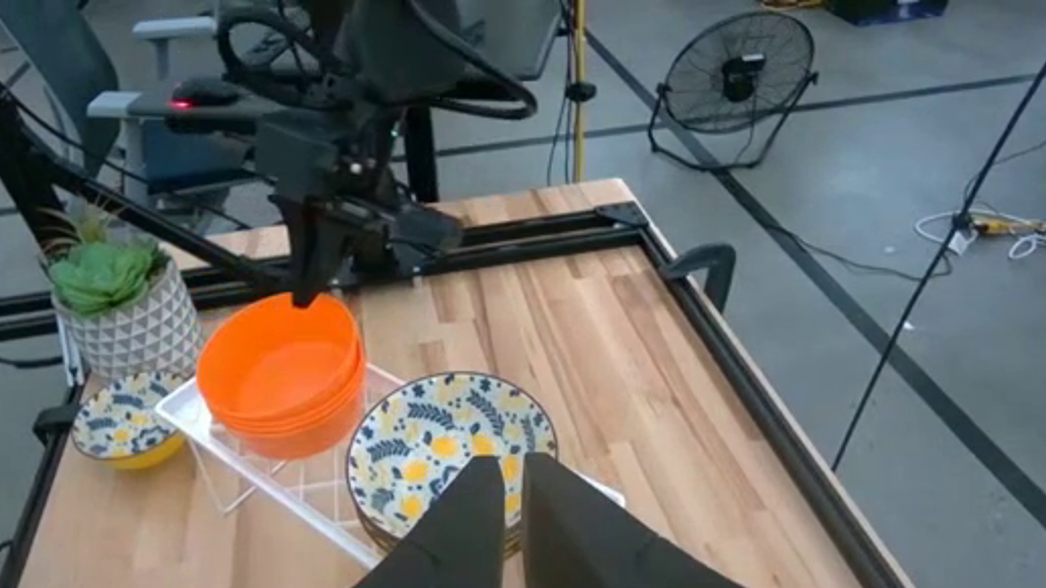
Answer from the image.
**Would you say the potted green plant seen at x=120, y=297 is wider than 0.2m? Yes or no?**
No

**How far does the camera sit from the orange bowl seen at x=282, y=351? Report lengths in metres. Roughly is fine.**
0.53m

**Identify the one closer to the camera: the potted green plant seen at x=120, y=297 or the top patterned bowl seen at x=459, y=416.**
The top patterned bowl

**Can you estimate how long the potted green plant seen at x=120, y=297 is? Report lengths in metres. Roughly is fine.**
0.18m

